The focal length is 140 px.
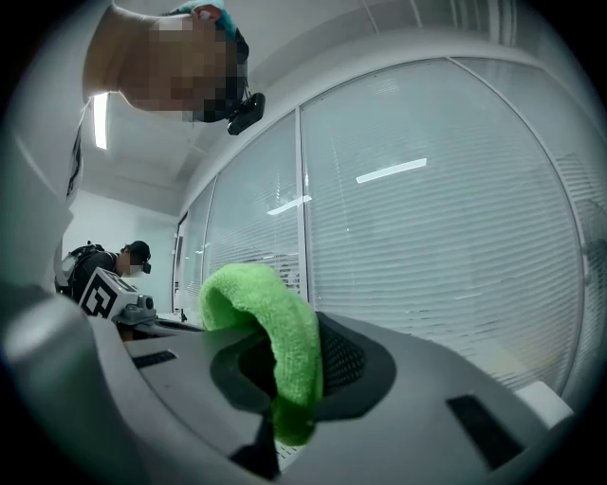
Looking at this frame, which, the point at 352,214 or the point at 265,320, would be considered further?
the point at 352,214

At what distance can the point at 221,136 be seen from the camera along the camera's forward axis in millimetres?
1678

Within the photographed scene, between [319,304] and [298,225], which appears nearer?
[319,304]

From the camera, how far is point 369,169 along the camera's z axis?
0.458 m

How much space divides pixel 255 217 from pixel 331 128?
0.614 metres

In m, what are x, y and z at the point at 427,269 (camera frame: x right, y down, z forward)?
(0.336, 0.075, 0.320)

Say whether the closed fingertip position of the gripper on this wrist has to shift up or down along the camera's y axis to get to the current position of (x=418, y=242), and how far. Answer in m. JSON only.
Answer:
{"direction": "up", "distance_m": 0.053}

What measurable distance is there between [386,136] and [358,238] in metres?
0.415

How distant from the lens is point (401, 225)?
37.9cm

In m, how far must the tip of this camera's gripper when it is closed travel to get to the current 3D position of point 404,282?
0.384

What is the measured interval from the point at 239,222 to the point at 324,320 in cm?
91.7

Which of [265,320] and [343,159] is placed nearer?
[265,320]

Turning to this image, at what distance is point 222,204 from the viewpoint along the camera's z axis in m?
1.090

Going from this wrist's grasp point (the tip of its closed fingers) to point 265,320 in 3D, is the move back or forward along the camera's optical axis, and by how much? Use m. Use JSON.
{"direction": "back", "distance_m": 0.038}

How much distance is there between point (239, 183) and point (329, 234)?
0.862 meters

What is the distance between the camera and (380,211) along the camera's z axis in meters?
0.420

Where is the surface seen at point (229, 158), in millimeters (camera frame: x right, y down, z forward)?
(-764, -839, 1215)

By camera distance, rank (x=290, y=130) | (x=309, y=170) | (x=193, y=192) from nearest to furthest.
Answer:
(x=309, y=170) < (x=290, y=130) < (x=193, y=192)

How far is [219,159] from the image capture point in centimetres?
139.9

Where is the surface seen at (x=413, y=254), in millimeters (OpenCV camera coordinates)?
(306, 35, 350)

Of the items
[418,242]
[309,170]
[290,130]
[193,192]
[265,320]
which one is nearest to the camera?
[265,320]

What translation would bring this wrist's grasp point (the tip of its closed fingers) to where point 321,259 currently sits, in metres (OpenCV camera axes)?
(0.064, 0.008, 0.407)

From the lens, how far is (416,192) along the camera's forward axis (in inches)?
14.20

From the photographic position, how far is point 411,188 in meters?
0.372

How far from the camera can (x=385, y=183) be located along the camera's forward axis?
42.1 cm

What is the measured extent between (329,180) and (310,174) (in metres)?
0.108

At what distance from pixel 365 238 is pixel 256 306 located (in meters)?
0.430
